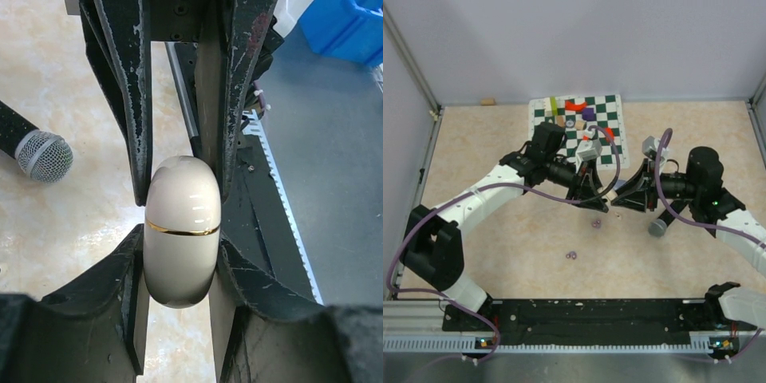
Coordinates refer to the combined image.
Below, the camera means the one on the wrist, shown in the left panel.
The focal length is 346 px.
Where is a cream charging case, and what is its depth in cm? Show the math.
Position in the image: (182, 215)
Endpoints: (143, 229), (219, 234)
Apparent size = √((219 - 143)² + (234 - 229)²) = 76 px
True size ≈ 2.2 cm
Depth = focal length · true size / apparent size = 346 · 2.2 / 76 = 10.0 cm
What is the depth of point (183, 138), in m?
0.466
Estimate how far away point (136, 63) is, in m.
0.104
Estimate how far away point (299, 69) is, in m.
0.652
